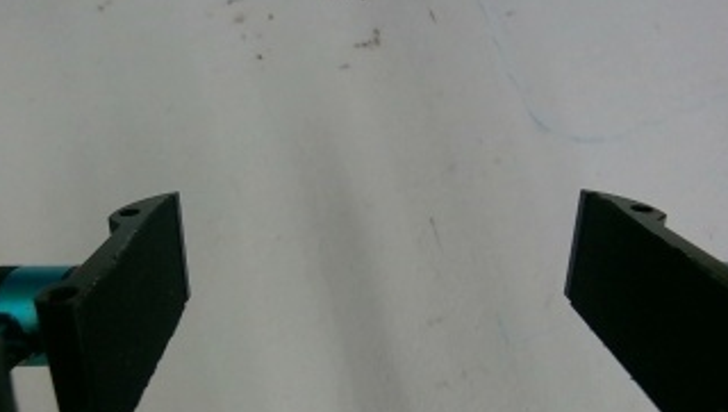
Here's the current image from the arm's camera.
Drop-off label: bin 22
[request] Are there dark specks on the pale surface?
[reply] Yes, there are.
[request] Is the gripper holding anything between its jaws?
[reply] No, nothing.
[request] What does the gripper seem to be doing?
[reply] Hovering open over a bare surface
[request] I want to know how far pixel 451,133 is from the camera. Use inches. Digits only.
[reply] 9.4
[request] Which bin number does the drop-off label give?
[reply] Bin 22
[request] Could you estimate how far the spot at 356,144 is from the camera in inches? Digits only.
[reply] 9.2
